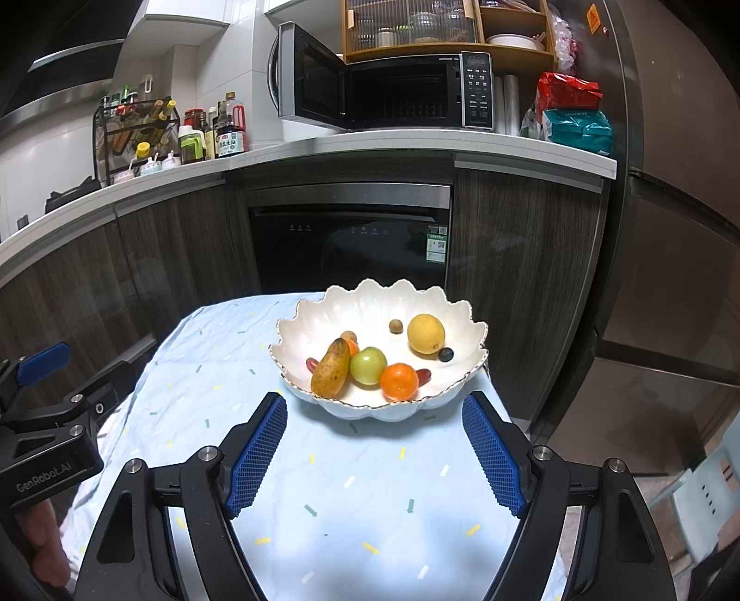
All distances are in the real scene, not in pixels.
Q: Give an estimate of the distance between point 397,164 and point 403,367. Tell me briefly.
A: About 43 cm.
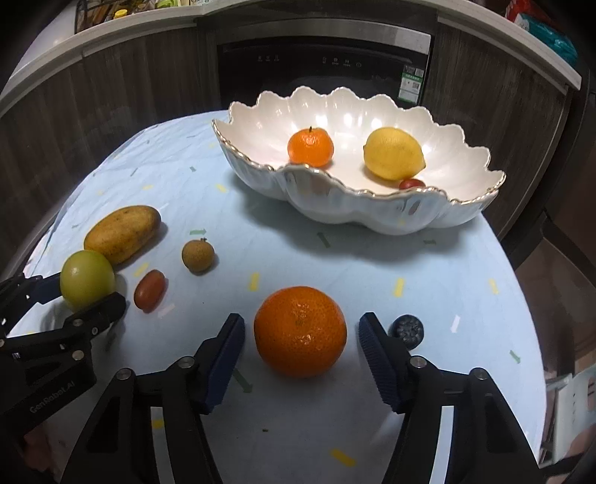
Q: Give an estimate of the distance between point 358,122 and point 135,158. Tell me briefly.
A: About 34 cm.
